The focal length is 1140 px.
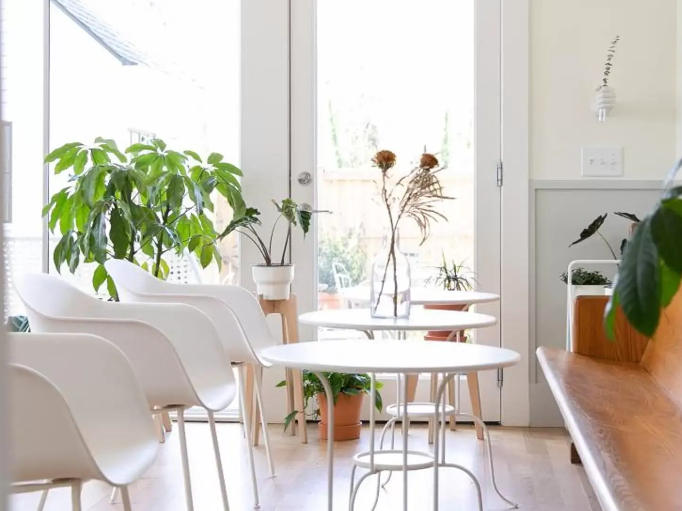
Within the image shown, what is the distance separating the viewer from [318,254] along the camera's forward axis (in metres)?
5.41

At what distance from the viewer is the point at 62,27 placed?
218 inches

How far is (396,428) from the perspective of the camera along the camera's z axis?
5224 mm

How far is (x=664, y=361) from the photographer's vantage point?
363 centimetres

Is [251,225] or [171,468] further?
[251,225]

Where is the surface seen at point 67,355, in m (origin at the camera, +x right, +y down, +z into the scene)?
(-0.56, 0.21, 2.33)

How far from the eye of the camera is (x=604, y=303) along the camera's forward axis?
4.07m

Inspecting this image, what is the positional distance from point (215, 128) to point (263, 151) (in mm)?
313

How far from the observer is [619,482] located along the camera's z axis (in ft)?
7.17

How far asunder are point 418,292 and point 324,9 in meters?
1.64

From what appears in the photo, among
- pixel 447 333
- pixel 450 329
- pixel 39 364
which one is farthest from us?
pixel 447 333

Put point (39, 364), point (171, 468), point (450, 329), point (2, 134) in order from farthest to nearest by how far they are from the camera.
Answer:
point (171, 468) → point (450, 329) → point (39, 364) → point (2, 134)

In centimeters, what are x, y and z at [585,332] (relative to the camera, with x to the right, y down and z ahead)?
(89, 28, 416)

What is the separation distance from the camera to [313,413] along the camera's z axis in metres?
5.18

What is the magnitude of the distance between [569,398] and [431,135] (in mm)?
2449

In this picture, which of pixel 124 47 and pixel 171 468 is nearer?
pixel 171 468

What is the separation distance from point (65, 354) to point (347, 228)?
124 inches

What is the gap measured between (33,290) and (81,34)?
276 cm

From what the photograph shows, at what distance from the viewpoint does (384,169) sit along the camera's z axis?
3472 mm

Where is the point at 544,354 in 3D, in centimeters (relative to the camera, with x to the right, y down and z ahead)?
(73, 35, 406)

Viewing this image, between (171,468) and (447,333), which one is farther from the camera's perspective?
(447,333)

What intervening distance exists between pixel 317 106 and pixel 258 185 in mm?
470

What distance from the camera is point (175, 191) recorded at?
4.94 m
